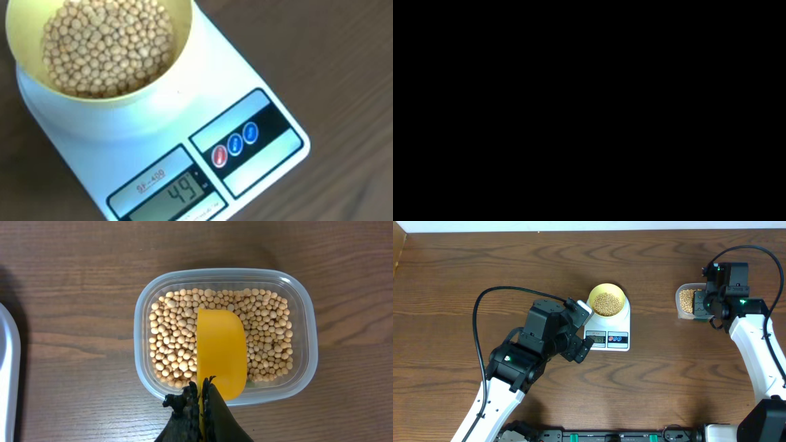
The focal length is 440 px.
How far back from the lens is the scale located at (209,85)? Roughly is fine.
about 333 millimeters
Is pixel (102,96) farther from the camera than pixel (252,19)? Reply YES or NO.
NO
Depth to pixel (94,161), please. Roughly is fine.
about 304 millimeters
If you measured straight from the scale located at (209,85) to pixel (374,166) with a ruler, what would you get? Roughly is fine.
about 139 millimeters
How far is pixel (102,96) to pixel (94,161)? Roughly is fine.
about 47 millimeters
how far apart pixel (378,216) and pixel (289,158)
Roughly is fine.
about 78 millimeters
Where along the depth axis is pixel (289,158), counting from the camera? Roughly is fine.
about 325 millimeters
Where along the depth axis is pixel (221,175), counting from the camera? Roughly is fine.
about 313 millimeters
